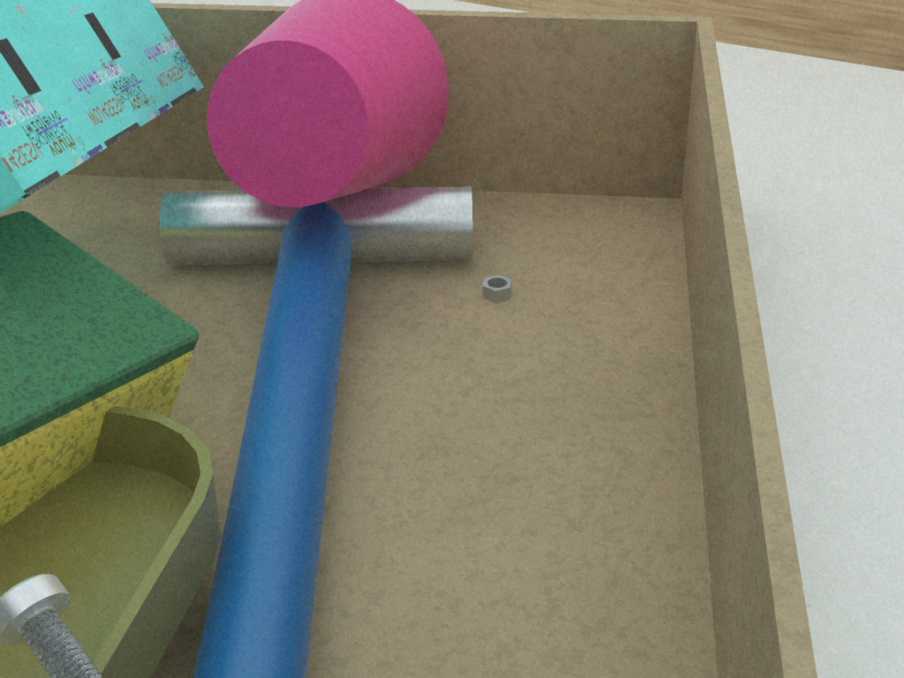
- estimated depth of the hammer at (293, 392): 0.370 m
- estimated depth of the spot at pixel (184, 618): 0.331 m
- estimated depth of the nut at (497, 289): 0.456 m
- estimated depth of the cup at (328, 101): 0.412 m
- estimated depth of the spot at pixel (414, 40): 0.469 m
